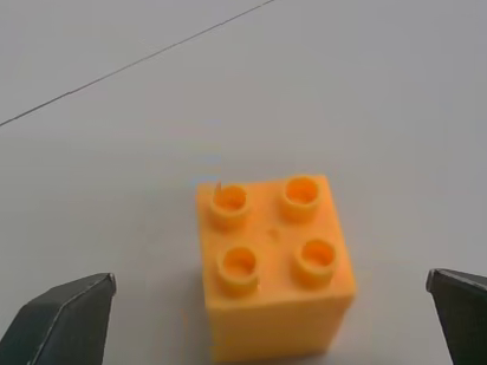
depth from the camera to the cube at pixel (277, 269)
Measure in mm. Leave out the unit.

99

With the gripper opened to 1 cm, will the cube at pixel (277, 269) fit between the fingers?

no

